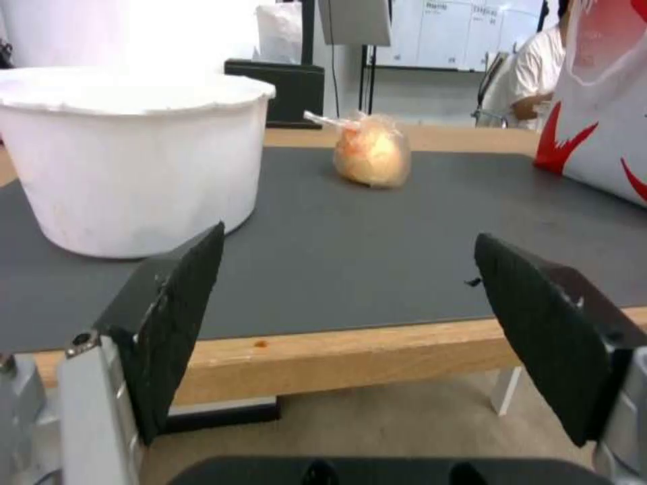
What's the camera's distance to the spot at pixel (488,166) in centimetres? No need to be exact.
Answer: 57cm
In terms of depth, which comes first from the camera: the spot at pixel (27,58) or the spot at pixel (441,90)?
Answer: the spot at pixel (27,58)
Is the spot at pixel (559,384) nearer to the camera than the spot at pixel (592,91), or the other way round?
Answer: the spot at pixel (559,384)
Let me know the depth of the spot at pixel (96,285). [centimetres] No need to be exact.
Answer: 26cm
What depth would a depth sensor at the camera report for the spot at pixel (365,21) in centimetres? No need to be exact.
Answer: 173cm
